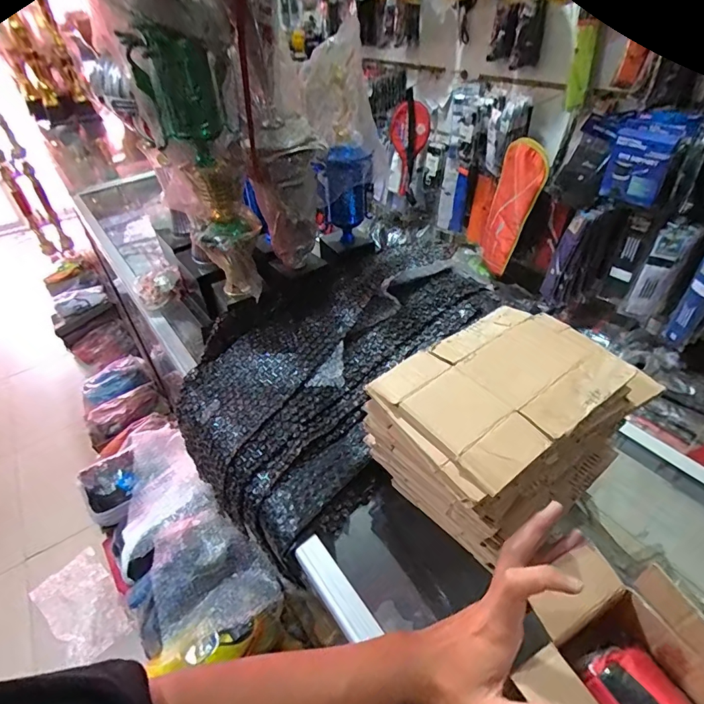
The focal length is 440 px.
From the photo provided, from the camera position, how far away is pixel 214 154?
22.34 inches

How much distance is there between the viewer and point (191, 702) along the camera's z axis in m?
0.343

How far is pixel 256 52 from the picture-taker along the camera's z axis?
1.676ft

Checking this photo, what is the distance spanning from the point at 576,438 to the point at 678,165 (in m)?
1.525

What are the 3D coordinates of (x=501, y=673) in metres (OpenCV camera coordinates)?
(0.108, 0.231, 0.313)

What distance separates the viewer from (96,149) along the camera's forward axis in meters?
2.122

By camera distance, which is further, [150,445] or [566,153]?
[566,153]

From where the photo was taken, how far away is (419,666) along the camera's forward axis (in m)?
0.343

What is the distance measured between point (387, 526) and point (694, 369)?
160.6 cm

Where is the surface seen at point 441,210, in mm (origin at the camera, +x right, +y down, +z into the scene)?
(494, -782, 2403)

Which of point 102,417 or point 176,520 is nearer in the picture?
point 176,520

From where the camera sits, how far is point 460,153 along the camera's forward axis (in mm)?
2010

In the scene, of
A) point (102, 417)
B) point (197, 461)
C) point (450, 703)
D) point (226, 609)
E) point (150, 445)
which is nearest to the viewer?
point (450, 703)

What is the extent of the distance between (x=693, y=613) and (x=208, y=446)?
1.681ft

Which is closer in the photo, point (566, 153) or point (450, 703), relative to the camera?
point (450, 703)

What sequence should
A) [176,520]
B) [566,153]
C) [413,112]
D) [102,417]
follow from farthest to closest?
[413,112], [102,417], [566,153], [176,520]

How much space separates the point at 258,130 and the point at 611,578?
62.0 centimetres

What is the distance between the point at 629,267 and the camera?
1.735 metres

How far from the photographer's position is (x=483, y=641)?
324 millimetres

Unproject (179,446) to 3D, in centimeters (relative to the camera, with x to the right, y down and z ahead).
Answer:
(-48.2, 26.5, 121.7)

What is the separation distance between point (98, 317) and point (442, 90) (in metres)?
2.114

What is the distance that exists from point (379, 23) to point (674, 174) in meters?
1.598

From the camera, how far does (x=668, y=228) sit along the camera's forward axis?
59.59 inches
